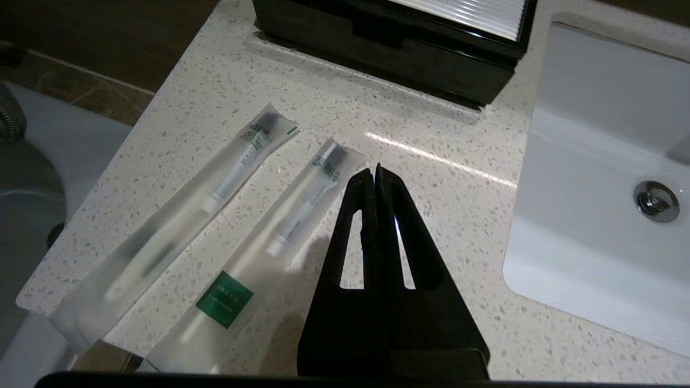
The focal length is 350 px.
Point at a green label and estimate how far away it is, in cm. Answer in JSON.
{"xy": [223, 300], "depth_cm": 23.0}
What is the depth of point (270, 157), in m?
0.280
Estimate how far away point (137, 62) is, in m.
0.540
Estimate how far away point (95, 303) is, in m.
0.229
